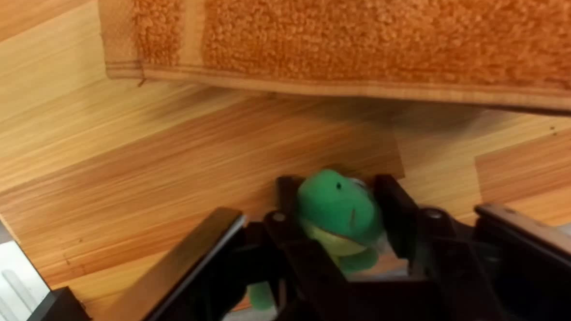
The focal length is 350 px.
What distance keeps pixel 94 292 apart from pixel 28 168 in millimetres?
78

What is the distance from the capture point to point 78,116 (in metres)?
0.163

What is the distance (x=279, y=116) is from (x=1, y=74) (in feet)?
0.414

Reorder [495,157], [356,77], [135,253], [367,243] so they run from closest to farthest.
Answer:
[356,77] → [367,243] → [495,157] → [135,253]

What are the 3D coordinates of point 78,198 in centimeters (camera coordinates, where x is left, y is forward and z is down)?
(10.5, 17.9, 1.9)

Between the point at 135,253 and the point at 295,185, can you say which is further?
the point at 135,253

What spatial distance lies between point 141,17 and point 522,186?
0.181m

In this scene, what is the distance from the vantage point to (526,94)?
11.3cm

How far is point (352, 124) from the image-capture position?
0.161m

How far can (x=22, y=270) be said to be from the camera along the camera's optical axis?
19.6 cm

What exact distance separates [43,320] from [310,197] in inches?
6.02

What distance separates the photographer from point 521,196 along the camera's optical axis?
17.2cm

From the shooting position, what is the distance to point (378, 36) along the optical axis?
0.400ft

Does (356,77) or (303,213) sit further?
(303,213)

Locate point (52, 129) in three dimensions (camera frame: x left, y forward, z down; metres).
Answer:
(0.110, 0.166, -0.015)

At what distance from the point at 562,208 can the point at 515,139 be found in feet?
0.150

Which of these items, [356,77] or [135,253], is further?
[135,253]

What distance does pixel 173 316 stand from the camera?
3.33 inches

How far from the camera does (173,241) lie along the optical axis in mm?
186

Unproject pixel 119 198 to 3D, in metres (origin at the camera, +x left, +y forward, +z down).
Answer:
(0.084, 0.178, 0.019)

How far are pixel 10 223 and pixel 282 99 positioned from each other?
0.159 m

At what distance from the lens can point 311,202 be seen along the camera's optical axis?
14.3 cm

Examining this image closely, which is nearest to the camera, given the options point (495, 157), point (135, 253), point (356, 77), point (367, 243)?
point (356, 77)
